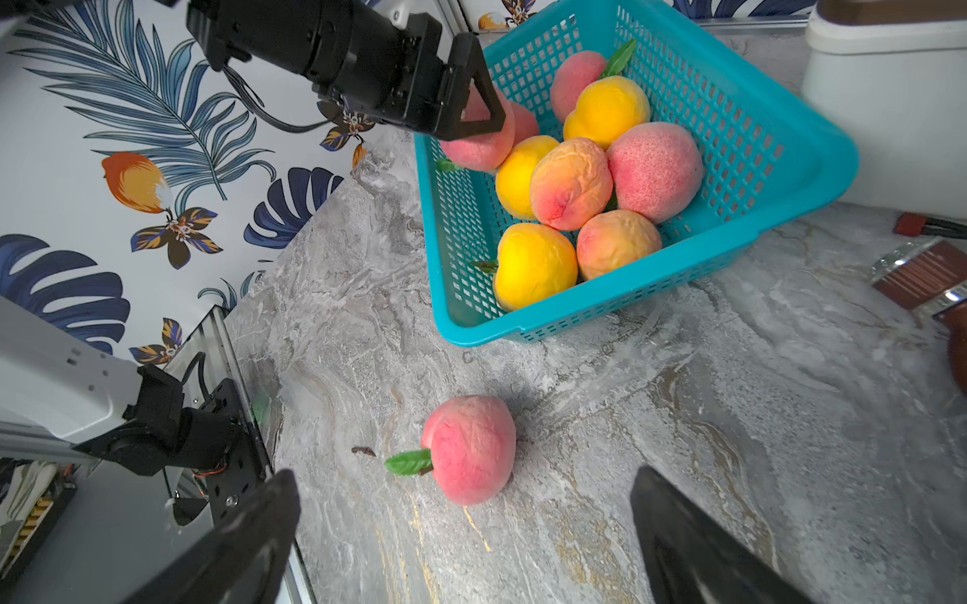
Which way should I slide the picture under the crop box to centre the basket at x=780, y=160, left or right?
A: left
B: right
A: left
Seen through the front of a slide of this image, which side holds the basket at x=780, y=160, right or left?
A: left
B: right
B: right
